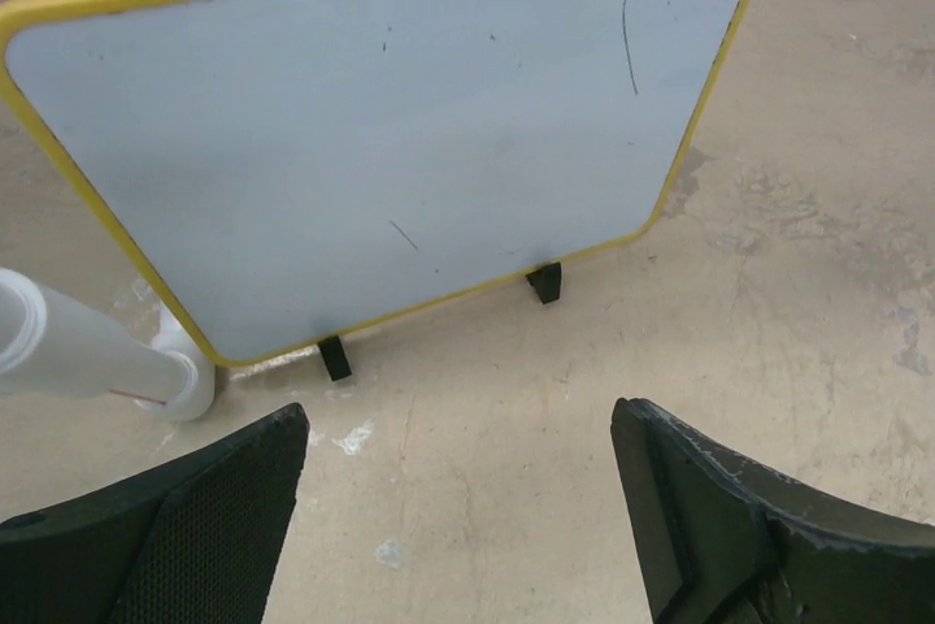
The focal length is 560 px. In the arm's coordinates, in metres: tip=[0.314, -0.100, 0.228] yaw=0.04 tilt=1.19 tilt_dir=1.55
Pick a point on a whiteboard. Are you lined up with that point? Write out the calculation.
Whiteboard: at (335, 159)
Spot straight below the gripper: (430, 471)
Gap right in the image: about -0.053 m
Gap up in the image: about 0.116 m
Image right, in the arm's axes = (cos(yaw), sin(yaw)) = (cos(0.04), sin(0.04)) = (0.999, 0.040)
Image up, in the arm's axes = (-sin(yaw), cos(yaw)) = (-0.040, 0.999)
Move = gap right * image right + gap up * image up = -0.053 * (0.999, 0.040) + 0.116 * (-0.040, 0.999) = (-0.058, 0.114) m
Goal = tip + move = (0.314, -0.100) + (-0.058, 0.114) = (0.256, 0.014) m
Length of the move = sqrt((-0.058)^2 + 0.114^2) = 0.128 m
Lined up (within 0.02 m)? 0.128 >= 0.02, so no
